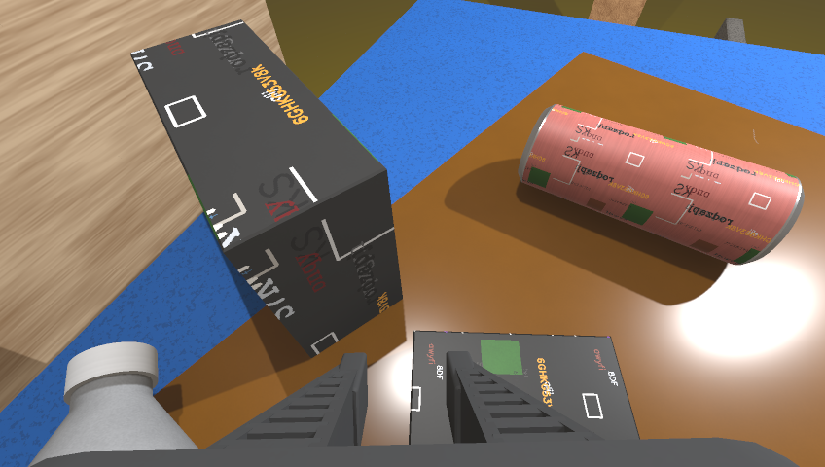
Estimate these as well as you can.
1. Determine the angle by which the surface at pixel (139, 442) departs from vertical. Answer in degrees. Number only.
36
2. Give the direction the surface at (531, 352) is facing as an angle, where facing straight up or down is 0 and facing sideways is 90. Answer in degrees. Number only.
0
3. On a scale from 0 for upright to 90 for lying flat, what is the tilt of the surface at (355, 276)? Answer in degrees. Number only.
0
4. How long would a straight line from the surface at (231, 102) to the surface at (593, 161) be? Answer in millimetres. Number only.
186
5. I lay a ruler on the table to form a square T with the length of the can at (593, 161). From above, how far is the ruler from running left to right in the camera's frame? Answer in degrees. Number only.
55
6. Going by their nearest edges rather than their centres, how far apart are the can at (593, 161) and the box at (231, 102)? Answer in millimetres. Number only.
106
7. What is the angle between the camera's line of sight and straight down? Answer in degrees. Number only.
36
